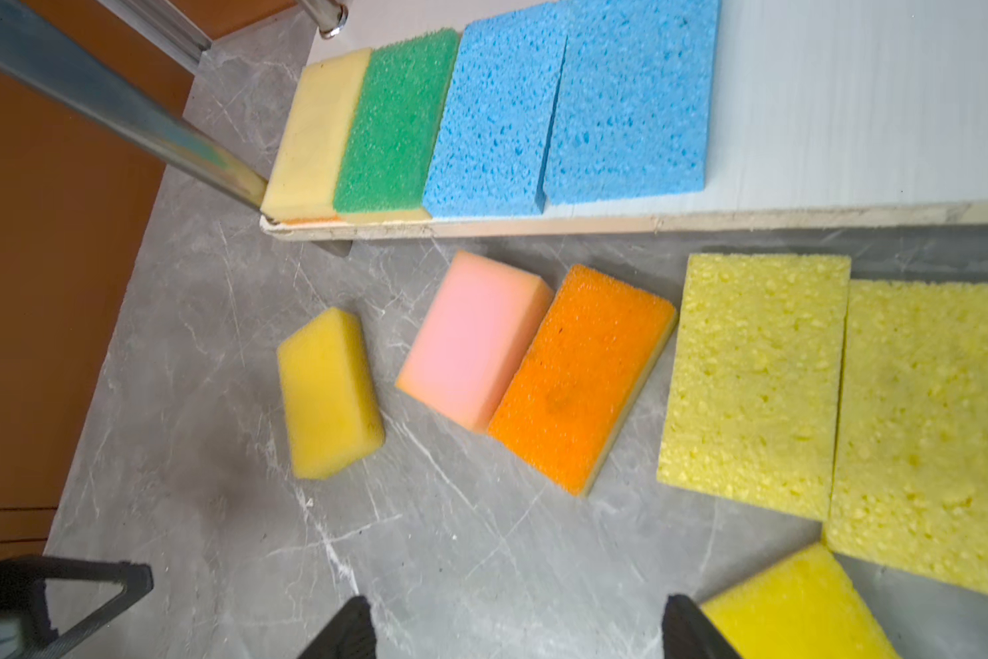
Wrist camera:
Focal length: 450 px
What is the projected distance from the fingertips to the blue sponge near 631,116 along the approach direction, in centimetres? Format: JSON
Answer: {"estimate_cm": 18.4}
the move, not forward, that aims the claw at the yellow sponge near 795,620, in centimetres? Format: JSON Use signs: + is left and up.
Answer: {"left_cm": -12.3, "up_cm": -9.4}
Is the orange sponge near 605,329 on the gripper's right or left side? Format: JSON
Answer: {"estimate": "right"}
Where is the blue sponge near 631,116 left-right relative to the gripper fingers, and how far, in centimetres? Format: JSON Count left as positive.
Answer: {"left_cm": -5.9}
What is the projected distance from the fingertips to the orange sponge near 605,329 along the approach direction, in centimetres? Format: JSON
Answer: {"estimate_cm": 17.8}
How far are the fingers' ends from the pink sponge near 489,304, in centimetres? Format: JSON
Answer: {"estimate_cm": 21.2}
